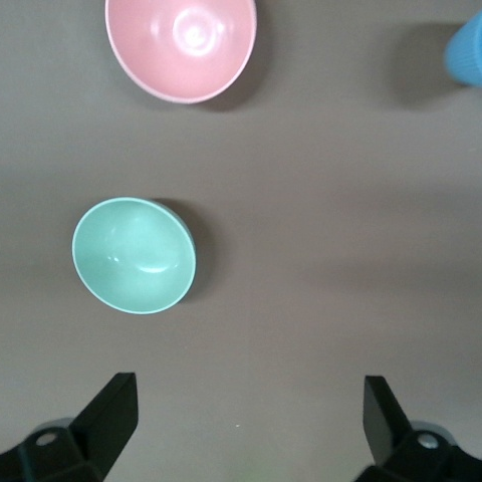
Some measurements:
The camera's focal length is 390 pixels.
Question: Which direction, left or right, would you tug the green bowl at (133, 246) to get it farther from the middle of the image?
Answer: left

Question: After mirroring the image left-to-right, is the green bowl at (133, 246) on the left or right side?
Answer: right

